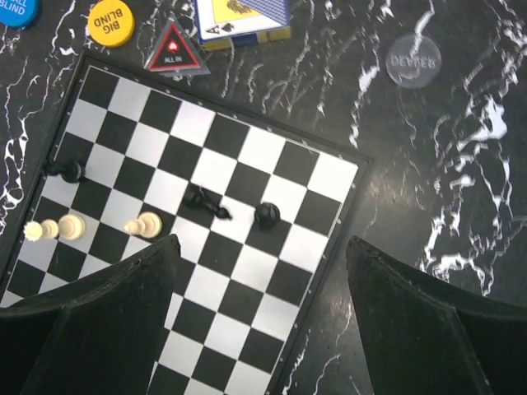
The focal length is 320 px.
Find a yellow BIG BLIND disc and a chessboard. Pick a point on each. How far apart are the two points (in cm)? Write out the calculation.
Yellow BIG BLIND disc: at (110, 20), depth ~ 33.9 cm
Chessboard: at (149, 140), depth ~ 31.8 cm
Gap across the image ~ 14.2 cm
Depth gap = 33.9 - 31.8 = 2.1 cm
Distance = sqrt(gap across the image**2 + depth gap**2) = sqrt(14.2**2 + 2.1**2) = 14.4 cm
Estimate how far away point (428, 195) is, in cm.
31.1
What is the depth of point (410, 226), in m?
0.31
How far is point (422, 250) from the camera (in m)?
0.31
